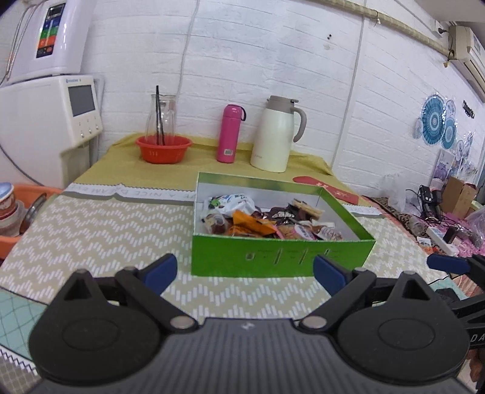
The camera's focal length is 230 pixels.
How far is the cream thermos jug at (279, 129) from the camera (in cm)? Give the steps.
Real span ≈ 26.1 cm
Opposite edges: (266, 171), (290, 98)
Apparent span = √((290 − 266)² + (171 − 98)²) = 77 px
Depth = focal length × real span / apparent span = 230 × 26.1 / 77 = 78.0 cm
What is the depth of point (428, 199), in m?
0.956
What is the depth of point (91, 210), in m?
0.354
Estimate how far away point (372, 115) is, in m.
0.874
